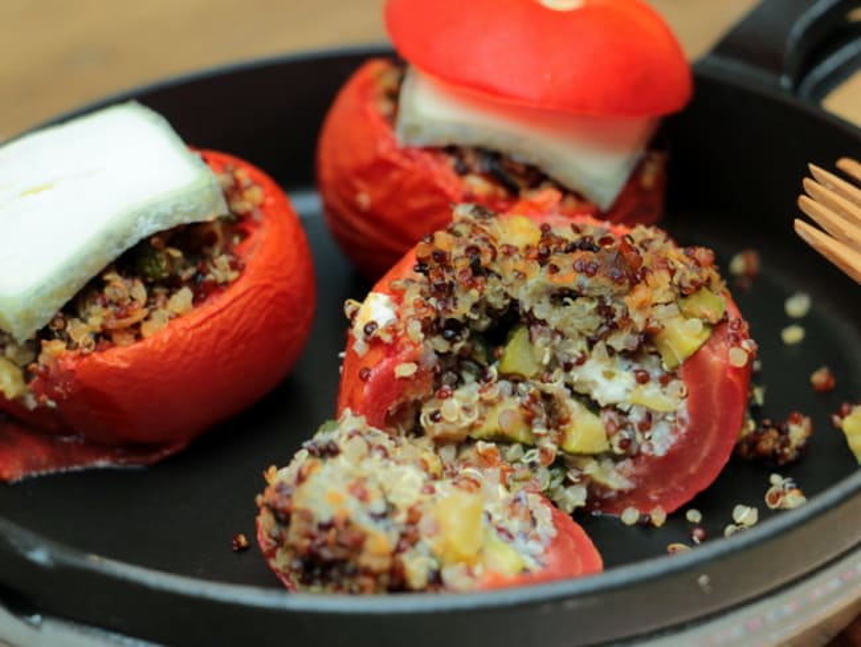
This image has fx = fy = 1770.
Side to side, the width of the diced zucchini near (458, 527) is about 0.3 inches.
Out of the goat cheese slice near (525, 134) and the diced zucchini near (458, 527), the one that is bigger in person is the goat cheese slice.
The overall length of the stuffed tomato near (558, 357) works out to 3.0 inches.
